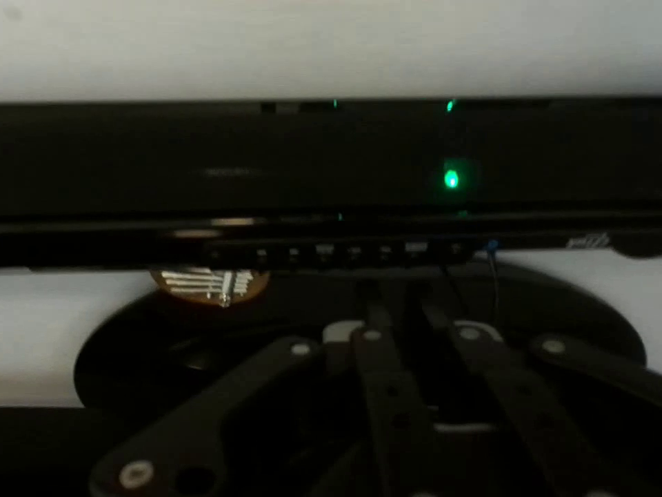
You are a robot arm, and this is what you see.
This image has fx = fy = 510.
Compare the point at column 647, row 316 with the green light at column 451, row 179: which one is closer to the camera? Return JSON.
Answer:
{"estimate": "green light at column 451, row 179"}
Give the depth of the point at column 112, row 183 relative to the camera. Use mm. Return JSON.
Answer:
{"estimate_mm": 202}
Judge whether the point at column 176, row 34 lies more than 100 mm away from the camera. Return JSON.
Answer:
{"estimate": true}
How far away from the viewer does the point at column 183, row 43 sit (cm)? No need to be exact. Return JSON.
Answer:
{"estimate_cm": 24}
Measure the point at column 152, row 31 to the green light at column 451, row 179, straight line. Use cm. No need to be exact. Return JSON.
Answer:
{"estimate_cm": 15}
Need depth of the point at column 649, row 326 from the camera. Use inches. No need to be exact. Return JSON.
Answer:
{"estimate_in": 15}
